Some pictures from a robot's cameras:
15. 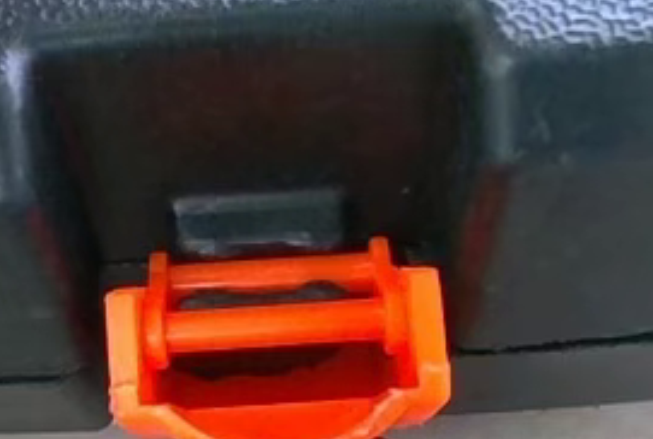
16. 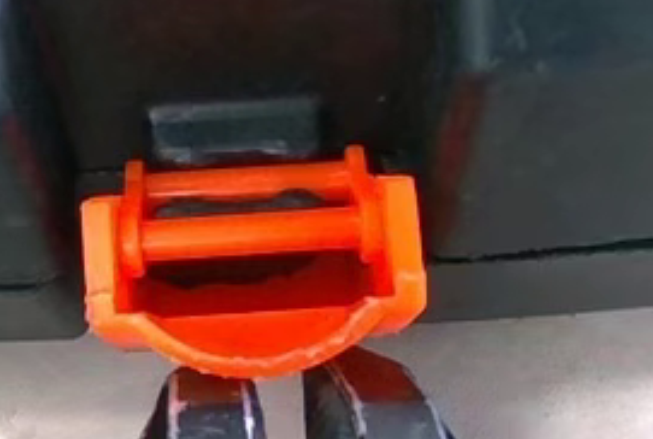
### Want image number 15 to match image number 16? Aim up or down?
down

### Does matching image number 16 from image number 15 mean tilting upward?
no

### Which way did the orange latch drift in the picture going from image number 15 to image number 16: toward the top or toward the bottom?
toward the top

